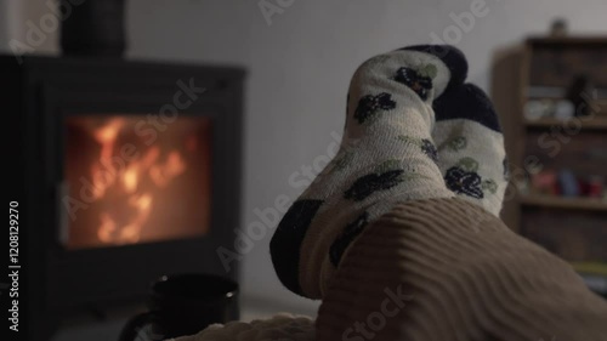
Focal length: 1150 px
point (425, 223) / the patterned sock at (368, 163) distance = 5 inches.
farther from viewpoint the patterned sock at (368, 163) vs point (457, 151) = Point (457, 151).
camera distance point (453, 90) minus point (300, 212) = 8 inches.
